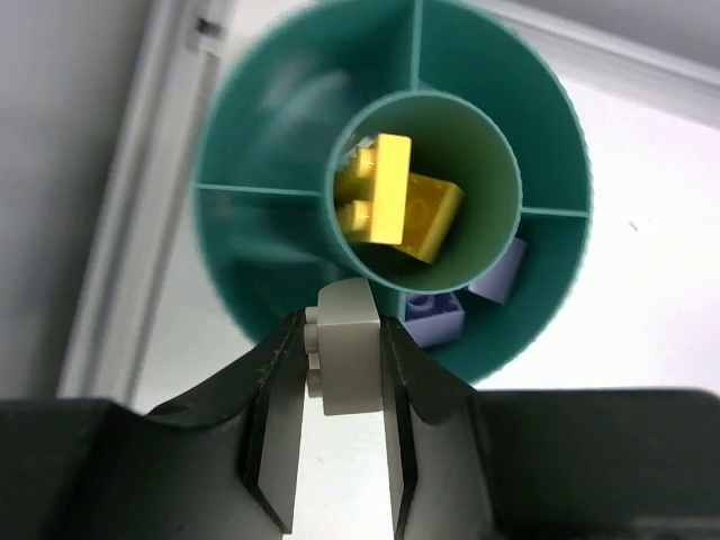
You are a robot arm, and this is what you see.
the spot at pixel (584, 204) z-depth: 16.4 centimeters
the round teal container at (280, 146) depth value: 21.1 centimeters
lens-to-spot at pixel (70, 89) distance: 27.7 centimeters
the small off-white lego at (347, 362) vs the spot at pixel (698, 206) farther: the spot at pixel (698, 206)
the spot at pixel (397, 416) depth value: 8.5 centimeters
sensor-to-spot at pixel (596, 294) distance: 27.2 centimeters
nearest pick (the spot at pixel (303, 118), the spot at pixel (432, 219)): the spot at pixel (432, 219)
